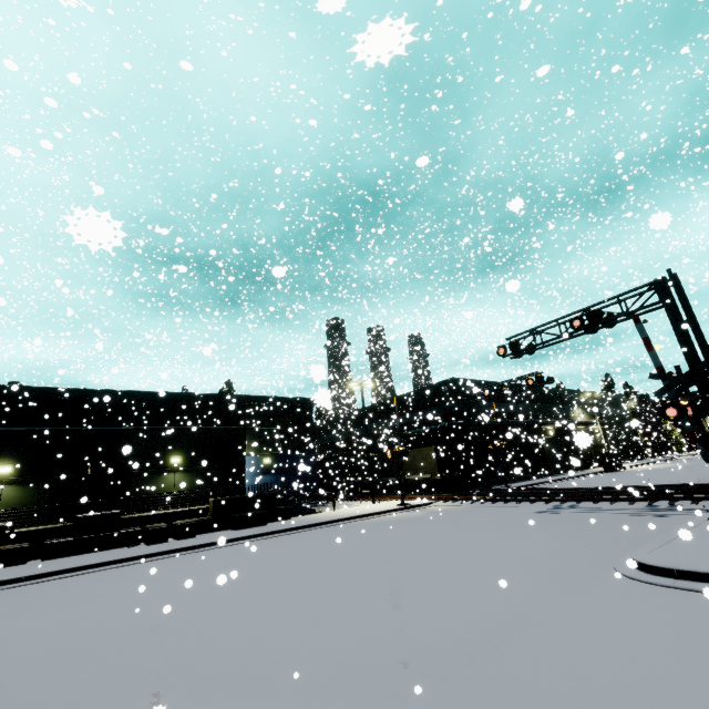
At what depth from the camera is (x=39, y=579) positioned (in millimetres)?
13297

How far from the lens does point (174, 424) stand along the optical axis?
1209 inches

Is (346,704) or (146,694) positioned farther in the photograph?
(146,694)

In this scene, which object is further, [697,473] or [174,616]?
[697,473]

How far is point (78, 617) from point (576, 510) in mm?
19590

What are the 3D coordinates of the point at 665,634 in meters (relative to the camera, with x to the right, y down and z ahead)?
(4.63, 4.17, 5.29)

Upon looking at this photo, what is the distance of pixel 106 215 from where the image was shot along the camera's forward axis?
1254 mm

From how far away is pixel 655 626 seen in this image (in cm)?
554

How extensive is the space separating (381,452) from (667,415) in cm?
3457

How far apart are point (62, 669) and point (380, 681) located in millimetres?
5640

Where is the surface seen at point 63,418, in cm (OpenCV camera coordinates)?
(-2187, 479, 2666)

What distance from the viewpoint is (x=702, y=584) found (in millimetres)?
6762

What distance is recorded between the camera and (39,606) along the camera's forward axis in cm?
1008

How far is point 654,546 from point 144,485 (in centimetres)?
2421

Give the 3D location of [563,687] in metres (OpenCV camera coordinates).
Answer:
(2.54, 4.05, 4.31)

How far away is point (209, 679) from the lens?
5309 mm

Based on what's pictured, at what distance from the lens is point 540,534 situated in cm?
1276

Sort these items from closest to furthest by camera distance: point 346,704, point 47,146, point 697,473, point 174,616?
point 346,704 < point 47,146 < point 174,616 < point 697,473

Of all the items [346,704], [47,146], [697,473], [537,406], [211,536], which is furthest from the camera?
[537,406]

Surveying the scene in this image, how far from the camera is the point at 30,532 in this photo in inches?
671

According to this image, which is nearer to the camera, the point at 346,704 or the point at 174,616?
the point at 346,704

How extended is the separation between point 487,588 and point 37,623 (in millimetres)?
10831

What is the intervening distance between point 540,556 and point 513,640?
211 inches
